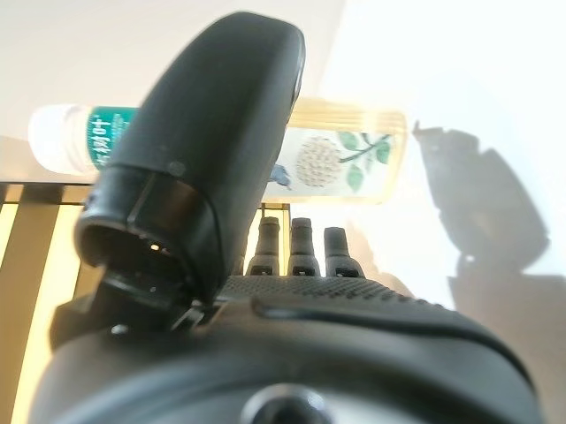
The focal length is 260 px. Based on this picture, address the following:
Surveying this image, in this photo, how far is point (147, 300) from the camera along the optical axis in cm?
5.7

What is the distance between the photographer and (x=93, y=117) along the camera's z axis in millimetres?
147

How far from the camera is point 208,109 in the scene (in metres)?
0.058

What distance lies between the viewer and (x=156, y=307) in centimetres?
5.6

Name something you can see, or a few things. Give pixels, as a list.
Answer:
- bottle (340, 162)
